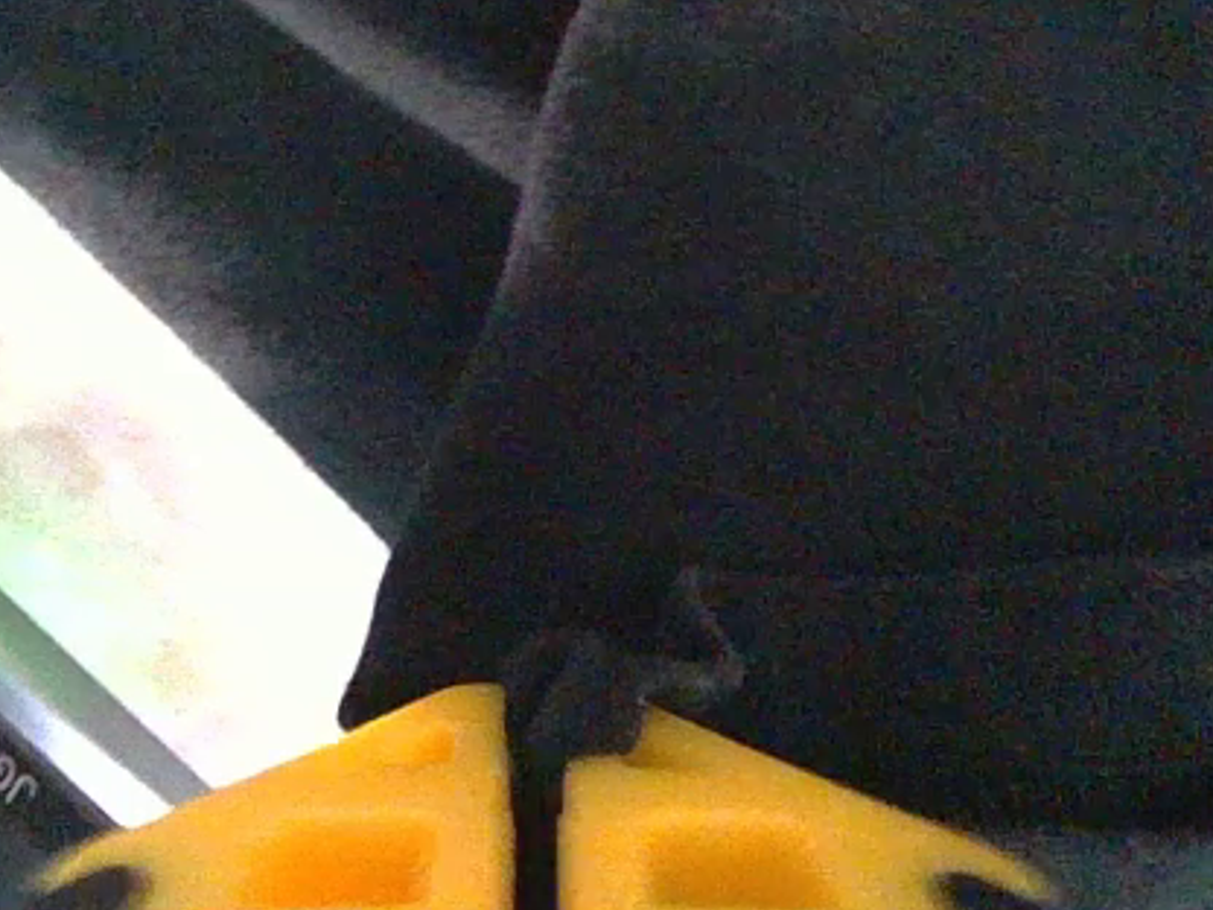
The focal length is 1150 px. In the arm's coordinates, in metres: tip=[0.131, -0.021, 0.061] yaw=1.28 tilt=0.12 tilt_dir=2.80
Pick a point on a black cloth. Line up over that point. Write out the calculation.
Black cloth: at (823, 118)
Where the gripper would land: (537, 575)
Gap right in the image ≈ 0.027 m
Gap up in the image ≈ 0.047 m
Image right, in the arm's axes = (cos(yaw), sin(yaw)) = (cos(1.28), sin(1.28)) = (0.287, 0.958)
Image up, in the arm's axes = (-sin(yaw), cos(yaw)) = (-0.958, 0.287)
Move = gap right × image right + gap up × image up = 0.027 × (0.287, 0.958) + 0.047 × (-0.958, 0.287) = (-0.037, 0.039) m
New position = tip + move = (0.131, -0.021) + (-0.037, 0.039) = (0.094, 0.018) m
Length of the move = √((-0.037)² + 0.039²) = 0.054 m
Lined up before the move (within 0.02 m)? 0.054 ≥ 0.02, so no
